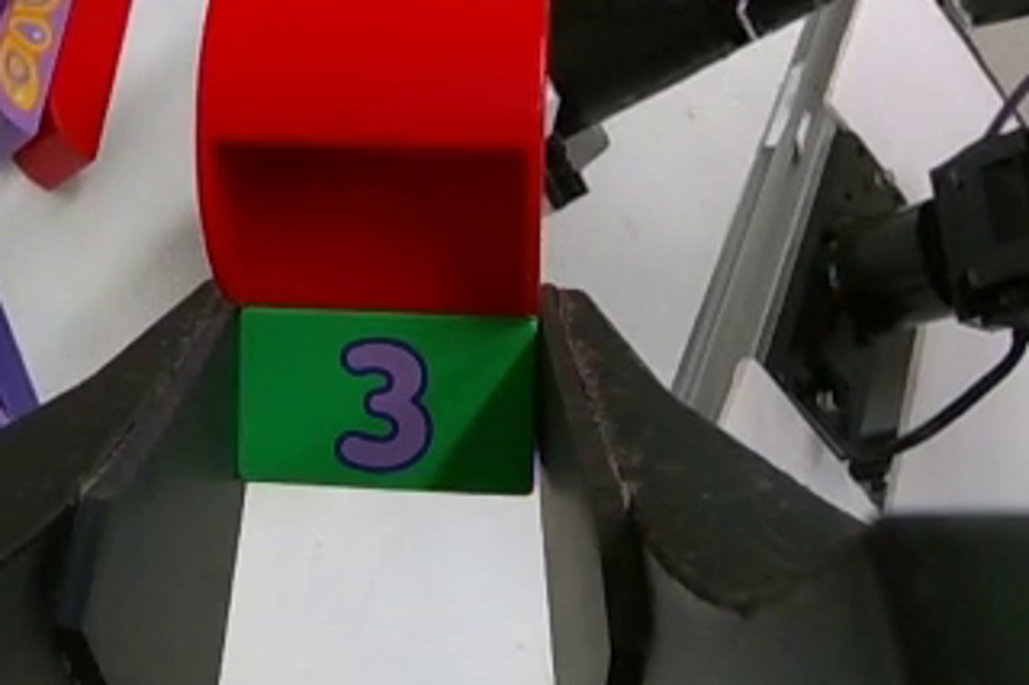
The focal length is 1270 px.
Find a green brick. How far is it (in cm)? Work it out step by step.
Pixel: (329, 377)
Edges: (382, 486), (389, 312)
Size in pixels = √((389 − 382)² + (486 − 312)²) = 174 px
Actual size ≈ 1.9 cm
Distance from the camera = focal length × actual size ÷ size in pixels = 1270 × 1.9 ÷ 174 = 13.9 cm
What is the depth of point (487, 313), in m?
0.130
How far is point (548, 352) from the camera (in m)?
0.124
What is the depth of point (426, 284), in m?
0.129
